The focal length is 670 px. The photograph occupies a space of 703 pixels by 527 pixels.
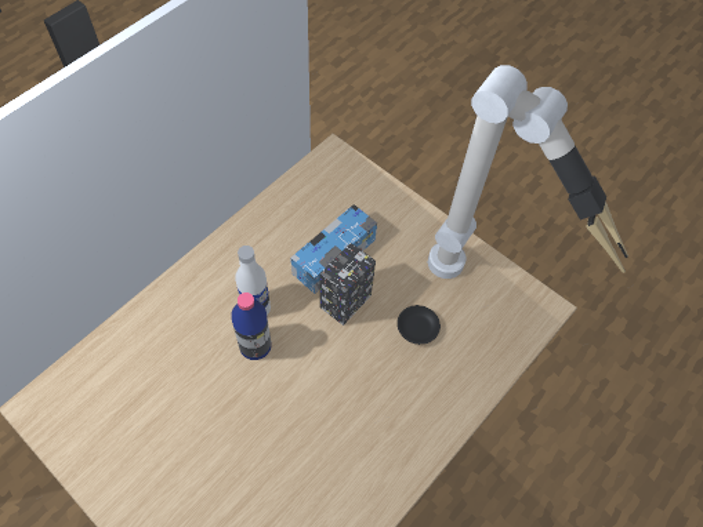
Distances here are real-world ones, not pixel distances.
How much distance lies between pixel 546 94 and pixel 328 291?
21.72 inches

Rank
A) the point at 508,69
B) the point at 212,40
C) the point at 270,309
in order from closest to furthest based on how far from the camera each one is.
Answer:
the point at 508,69, the point at 212,40, the point at 270,309

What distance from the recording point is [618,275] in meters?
2.554

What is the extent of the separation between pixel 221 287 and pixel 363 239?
1.074 ft

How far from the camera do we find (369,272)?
4.350 ft

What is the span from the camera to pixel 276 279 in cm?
145.6

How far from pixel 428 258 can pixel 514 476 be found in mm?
1039

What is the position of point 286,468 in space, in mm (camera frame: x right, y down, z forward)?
(-123, 387, 1254)

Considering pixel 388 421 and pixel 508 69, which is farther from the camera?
pixel 388 421

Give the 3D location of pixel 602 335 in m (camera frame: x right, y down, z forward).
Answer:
(0.897, 0.259, 2.425)

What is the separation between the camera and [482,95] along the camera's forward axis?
1016mm

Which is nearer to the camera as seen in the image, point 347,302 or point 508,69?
point 508,69

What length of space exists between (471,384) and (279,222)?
0.557m

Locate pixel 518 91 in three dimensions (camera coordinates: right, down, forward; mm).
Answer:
(253, -261, 1023)

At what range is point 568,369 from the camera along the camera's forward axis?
2355 millimetres

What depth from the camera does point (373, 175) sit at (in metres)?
1.609

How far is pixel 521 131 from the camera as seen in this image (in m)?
1.071

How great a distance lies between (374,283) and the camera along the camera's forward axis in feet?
4.793

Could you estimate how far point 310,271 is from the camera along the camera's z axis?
4.549ft

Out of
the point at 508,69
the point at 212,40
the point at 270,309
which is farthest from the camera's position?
the point at 270,309

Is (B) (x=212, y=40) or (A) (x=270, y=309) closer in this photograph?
(B) (x=212, y=40)

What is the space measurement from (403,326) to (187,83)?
25.84 inches

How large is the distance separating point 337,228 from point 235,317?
1.091 feet
